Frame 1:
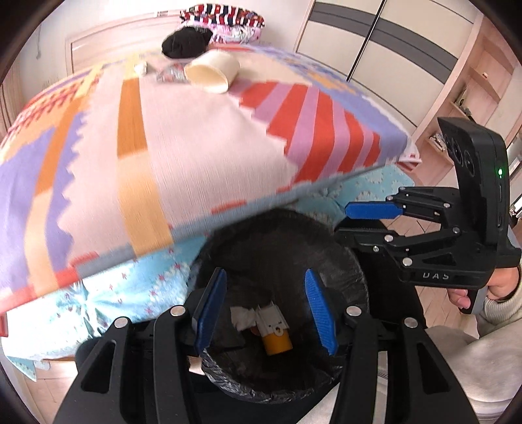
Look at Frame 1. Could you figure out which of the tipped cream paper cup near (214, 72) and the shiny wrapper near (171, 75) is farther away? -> The shiny wrapper
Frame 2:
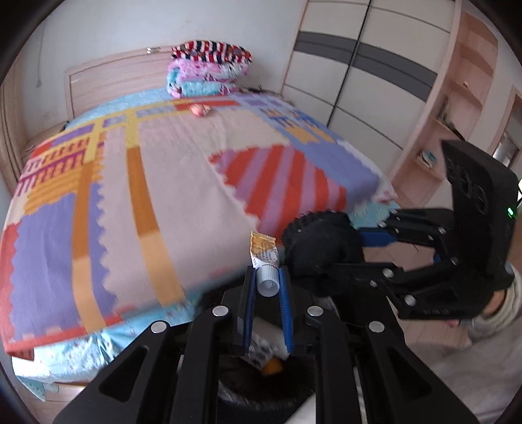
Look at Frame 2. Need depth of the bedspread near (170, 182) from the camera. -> 241mm
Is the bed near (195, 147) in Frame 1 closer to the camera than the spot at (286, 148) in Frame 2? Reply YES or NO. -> YES
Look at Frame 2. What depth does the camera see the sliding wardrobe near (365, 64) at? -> 1235mm
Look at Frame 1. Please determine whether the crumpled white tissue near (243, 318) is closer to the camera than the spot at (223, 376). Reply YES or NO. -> NO
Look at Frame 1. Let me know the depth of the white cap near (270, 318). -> 314mm
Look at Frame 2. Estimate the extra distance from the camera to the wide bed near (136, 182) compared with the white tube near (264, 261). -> 97mm
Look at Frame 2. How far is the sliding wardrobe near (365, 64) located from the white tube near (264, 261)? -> 2066mm
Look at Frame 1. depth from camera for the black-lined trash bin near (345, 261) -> 269mm
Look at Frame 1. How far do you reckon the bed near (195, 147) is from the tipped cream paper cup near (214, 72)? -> 115mm
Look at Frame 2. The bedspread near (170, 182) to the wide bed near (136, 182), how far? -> 49mm
